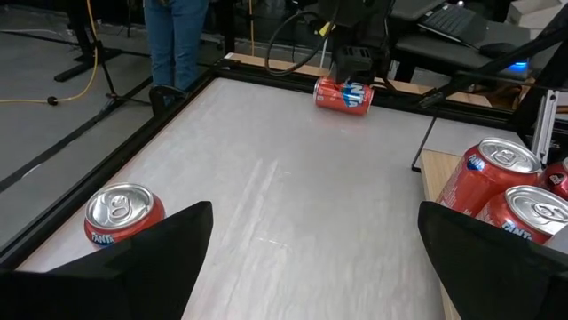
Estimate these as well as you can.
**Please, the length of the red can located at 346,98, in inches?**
4.7 inches or so.

